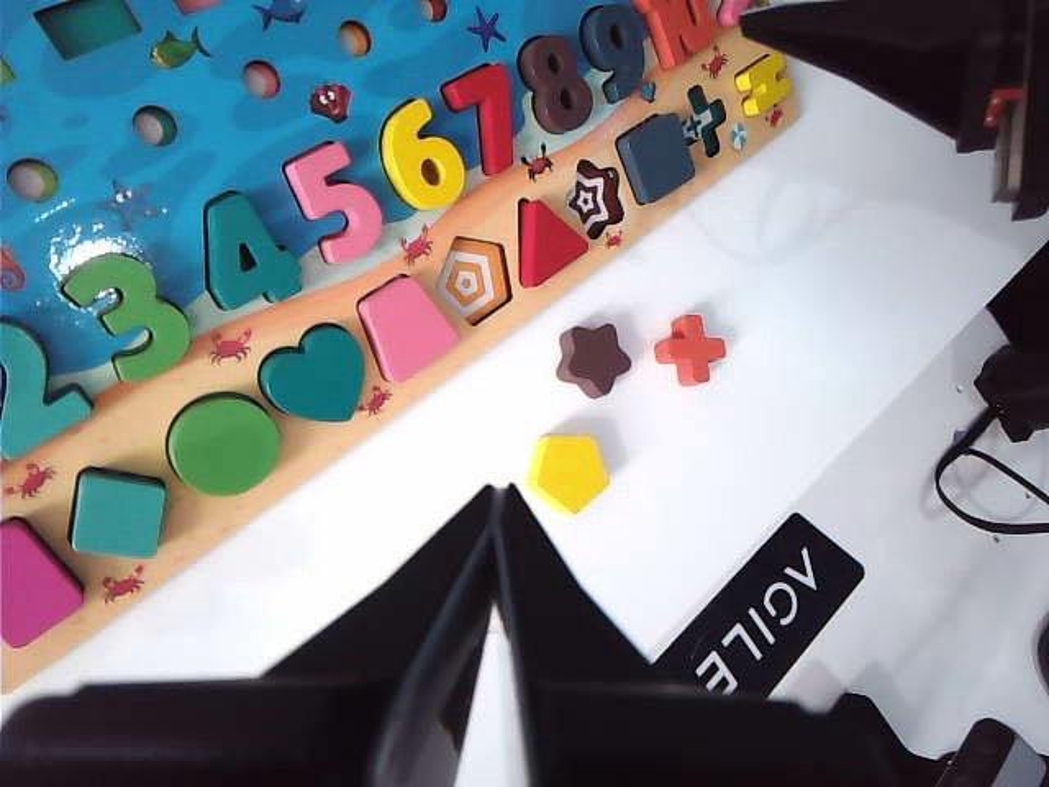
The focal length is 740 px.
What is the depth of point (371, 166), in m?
0.277
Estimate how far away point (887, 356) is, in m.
0.436
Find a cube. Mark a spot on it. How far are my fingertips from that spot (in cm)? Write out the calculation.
Where the fingertips would meet: at (506, 507), depth ≈ 13.7 cm
Cube: at (664, 159), depth ≈ 35.4 cm
Ahead = object depth − fingertip depth = 35.4 − 13.7 = 21.7 cm
Right of the fingertips ≈ 6.7 cm
Down from the fingertips ≈ -13.4 cm
Straight-line distance = √(ahead² + right² + down²) = √(21.7² + 6.7² + (-13.4)²) = 26.4 cm
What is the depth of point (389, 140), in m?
0.275
